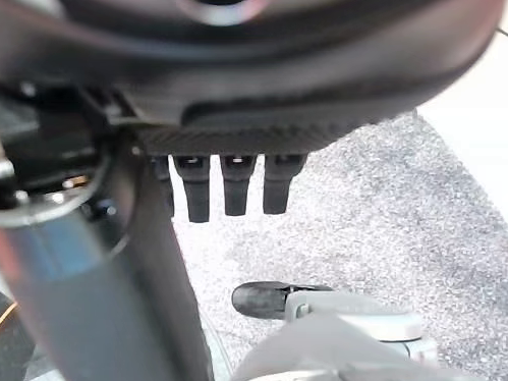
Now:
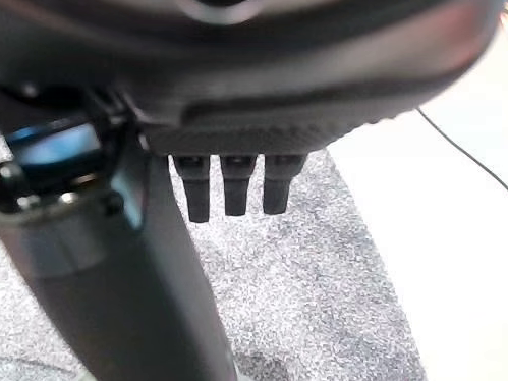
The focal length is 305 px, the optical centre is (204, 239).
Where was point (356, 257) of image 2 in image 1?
[456, 194]
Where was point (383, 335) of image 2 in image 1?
[497, 262]
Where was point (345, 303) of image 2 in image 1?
[452, 239]
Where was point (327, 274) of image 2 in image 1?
[428, 217]
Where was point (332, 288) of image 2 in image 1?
[436, 229]
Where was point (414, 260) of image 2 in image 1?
out of view
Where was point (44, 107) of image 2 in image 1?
on the gripper
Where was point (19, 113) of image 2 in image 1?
on the gripper
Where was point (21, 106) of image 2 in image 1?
on the gripper
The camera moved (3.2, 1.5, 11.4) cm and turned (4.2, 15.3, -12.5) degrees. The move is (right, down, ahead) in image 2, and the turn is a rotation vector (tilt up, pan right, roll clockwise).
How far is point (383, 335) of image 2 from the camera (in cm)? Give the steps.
In image 1: (497, 262)
Lens distortion: too large to triangulate
Estimated depth ≈ 45.9 cm
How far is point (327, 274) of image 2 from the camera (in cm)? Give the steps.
In image 1: (428, 217)
Lens distortion: small
Without the rotation = (428, 217) rotated by (-4.2, -15.3, 12.5) degrees = (319, 275)
Disparity in x = 319 - 327 = -8 px, too small to triangulate
Estimated depth ≈ 48.4 cm
